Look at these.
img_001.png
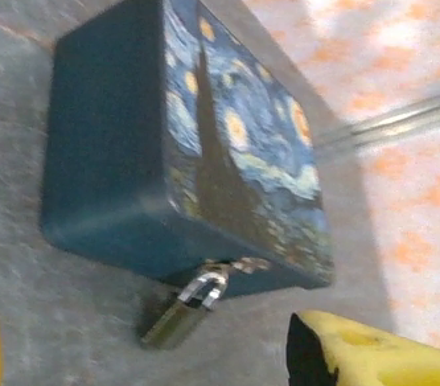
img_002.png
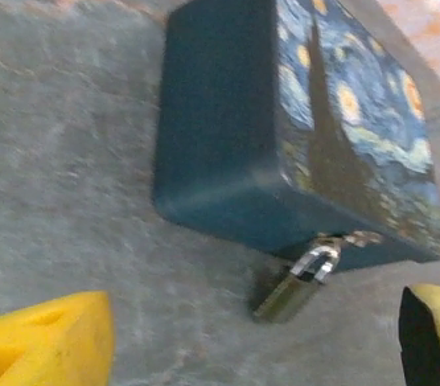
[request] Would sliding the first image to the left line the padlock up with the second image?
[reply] no
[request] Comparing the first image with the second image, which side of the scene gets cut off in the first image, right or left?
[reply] left
